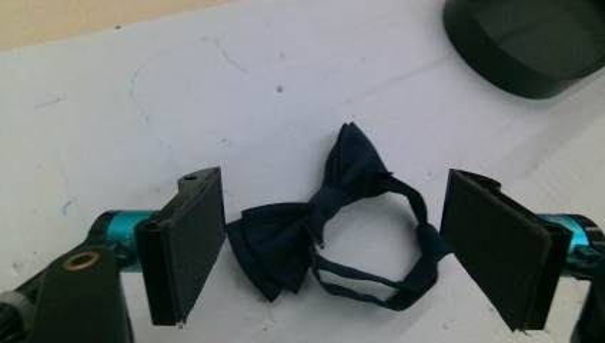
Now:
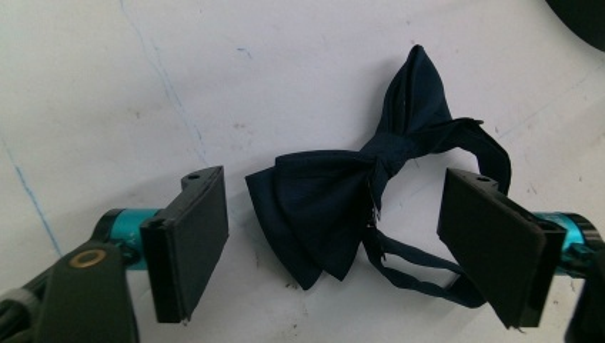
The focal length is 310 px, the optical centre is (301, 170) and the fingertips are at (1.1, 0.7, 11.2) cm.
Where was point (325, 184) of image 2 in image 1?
[278, 227]
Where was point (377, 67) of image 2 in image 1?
[324, 139]
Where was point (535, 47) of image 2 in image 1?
[463, 104]
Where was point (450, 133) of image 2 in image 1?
[371, 183]
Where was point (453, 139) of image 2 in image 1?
[379, 186]
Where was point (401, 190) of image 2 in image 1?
[347, 227]
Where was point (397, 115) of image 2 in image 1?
[332, 173]
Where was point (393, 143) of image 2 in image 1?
[328, 194]
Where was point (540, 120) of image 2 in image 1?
[469, 162]
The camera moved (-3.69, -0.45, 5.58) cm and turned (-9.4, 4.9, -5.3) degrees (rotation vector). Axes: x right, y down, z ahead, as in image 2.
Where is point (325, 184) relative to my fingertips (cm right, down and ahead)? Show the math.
In image 1: (278, 227)
Lens distortion: small
Without the rotation = (278, 227) rotated by (9.4, -4.9, 5.3) degrees = (249, 172)
Shift in x = 249 - 325 = -76 px
Pixels from centre = 249 - 301 = -52 px
Depth = (focal length * move right - pixels from centre * move ahead) / shift = (310 * (-3.69) - (-52) * 5.58) / (-76) = (-1143.9 - (-290.16)) / (-76) = -853.74 / (-76) = 11.2 cm
Right of the camera = (x - centre x) * depth / focal length = (325 - 301) * 11.2 / 310 = 0.9 cm
Down from the camera = (y - centre y) * depth / focal length = (184 - 170) * 11.2 / 310 = 0.5 cm
Offset = (right, down, depth) - fingertips = (0.9, 0.5, 11.2) - (1.1, 0.7, 11.2) = (-0.2, -0.2, 0.0) cm
Is that point where the fingertips would close? yes
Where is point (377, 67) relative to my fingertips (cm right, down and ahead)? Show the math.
In image 1: (324, 139)
Lens distortion: small
Without the rotation = (324, 139) rotated by (9.4, -4.9, 5.3) degrees = (303, 88)
Shift in x = 303 - 377 = -74 px
Pixels from centre = 303 - 301 = 2 px
Depth = (focal length * move right - pixels from centre * move ahead) / shift = (310 * (-3.69) - 2 * 5.58) / (-74) = (-1143.9 - 11.16) / (-74) = -1155.06 / (-74) = 15.6 cm
Right of the camera = (x - centre x) * depth / focal length = (377 - 301) * 15.6 / 310 = 3.8 cm
Down from the camera = (y - centre y) * depth / focal length = (67 - 170) * 15.6 / 310 = -5.2 cm
Offset = (right, down, depth) - fingertips = (3.8, -5.2, 15.6) - (1.1, 0.7, 11.2) = (2.7, -5.9, 4.4) cm
Is that point where the fingertips would close? no
